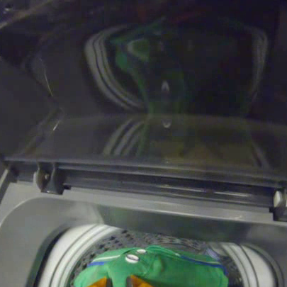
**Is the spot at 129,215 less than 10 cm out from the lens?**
No

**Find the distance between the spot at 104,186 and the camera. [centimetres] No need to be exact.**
20 cm

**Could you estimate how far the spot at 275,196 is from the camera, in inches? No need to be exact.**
6 in

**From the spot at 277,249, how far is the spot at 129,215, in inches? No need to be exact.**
5 in

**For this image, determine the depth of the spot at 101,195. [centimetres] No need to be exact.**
20 cm

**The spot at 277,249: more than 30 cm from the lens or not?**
No

